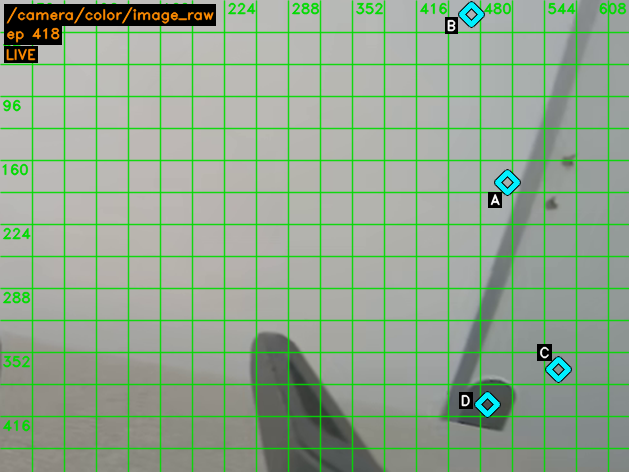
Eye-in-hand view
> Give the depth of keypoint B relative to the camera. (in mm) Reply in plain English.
Roughly 515mm.
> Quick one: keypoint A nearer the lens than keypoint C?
yes
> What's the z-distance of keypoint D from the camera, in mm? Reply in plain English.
Approximately 694mm.
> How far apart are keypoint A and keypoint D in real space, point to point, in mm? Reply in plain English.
That's roughly 250mm.
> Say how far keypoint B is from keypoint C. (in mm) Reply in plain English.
Somewhere around 351mm.
